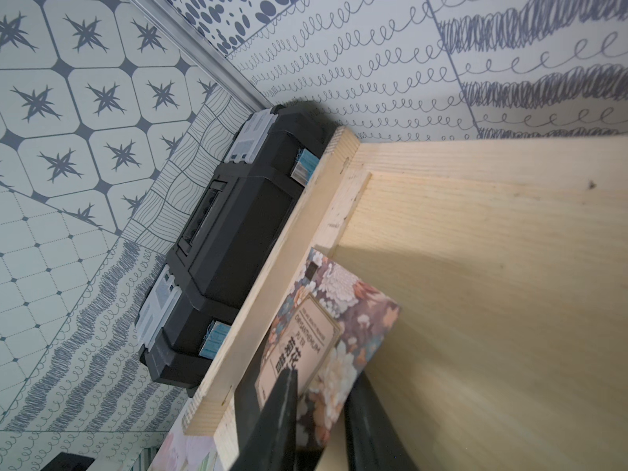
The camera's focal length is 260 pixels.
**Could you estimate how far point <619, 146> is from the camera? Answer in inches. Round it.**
around 3 in

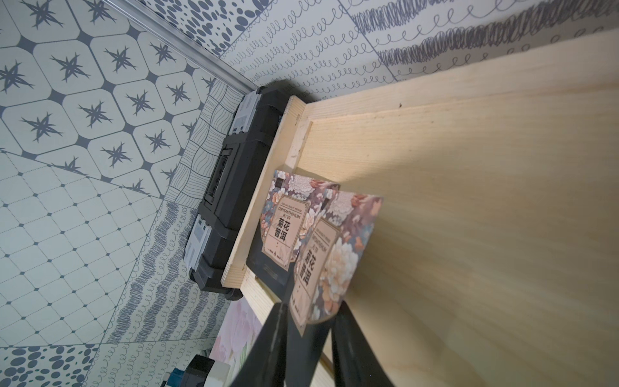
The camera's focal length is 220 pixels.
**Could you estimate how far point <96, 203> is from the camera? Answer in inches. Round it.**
around 18 in

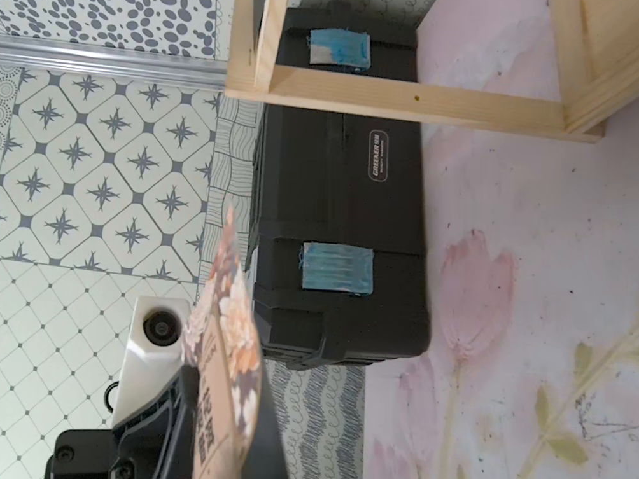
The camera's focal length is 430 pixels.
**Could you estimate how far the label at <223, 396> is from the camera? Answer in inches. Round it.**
around 4 in

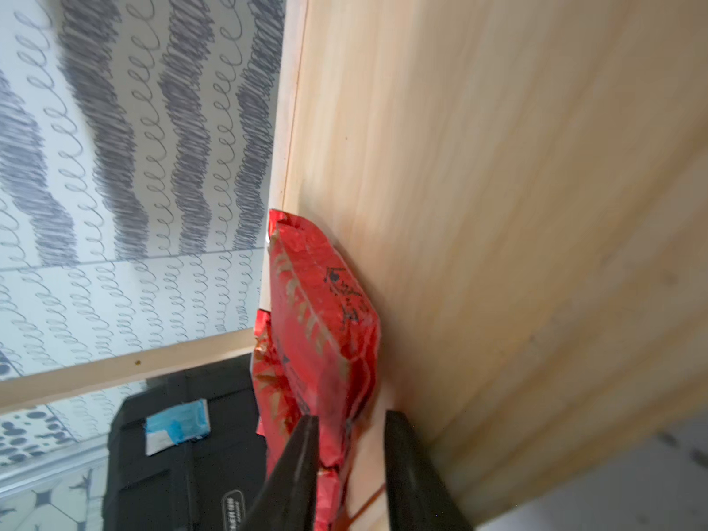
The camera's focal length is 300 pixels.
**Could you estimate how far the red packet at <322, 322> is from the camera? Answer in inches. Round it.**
around 3 in

